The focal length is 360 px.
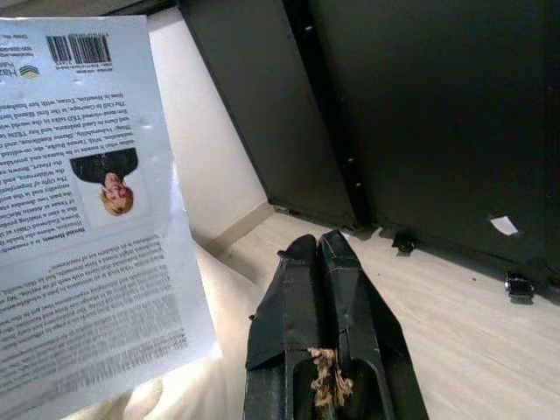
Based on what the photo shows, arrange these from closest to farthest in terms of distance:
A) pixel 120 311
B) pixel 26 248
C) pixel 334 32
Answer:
pixel 26 248
pixel 120 311
pixel 334 32

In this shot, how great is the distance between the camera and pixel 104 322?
171mm

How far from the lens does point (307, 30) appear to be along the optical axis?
78.5 centimetres

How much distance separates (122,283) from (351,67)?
28.40 inches

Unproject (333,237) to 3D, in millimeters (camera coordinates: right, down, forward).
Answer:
(15, 8, 96)

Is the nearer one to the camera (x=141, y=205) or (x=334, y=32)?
(x=141, y=205)

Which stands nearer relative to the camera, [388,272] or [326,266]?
[326,266]

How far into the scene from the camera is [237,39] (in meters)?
0.923

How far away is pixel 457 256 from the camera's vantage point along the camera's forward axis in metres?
0.888

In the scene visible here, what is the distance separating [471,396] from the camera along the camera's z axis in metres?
0.632

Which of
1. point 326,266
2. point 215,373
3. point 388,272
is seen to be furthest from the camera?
point 388,272

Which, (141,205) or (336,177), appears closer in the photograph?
(141,205)

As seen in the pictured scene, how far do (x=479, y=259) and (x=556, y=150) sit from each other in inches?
13.13

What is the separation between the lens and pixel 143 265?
180mm

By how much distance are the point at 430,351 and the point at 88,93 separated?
30.49 inches

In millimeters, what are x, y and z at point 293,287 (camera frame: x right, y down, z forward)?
(3, 17, 75)

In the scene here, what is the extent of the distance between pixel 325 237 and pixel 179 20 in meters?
1.163

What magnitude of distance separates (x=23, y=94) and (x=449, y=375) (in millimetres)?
776

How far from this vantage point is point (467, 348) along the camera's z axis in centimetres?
70.5

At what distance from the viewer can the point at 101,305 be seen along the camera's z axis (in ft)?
0.559

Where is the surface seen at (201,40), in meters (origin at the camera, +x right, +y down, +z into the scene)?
(-0.233, -0.495, 1.058)

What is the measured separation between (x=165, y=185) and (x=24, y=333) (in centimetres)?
8.9

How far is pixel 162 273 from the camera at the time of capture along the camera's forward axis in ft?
0.609
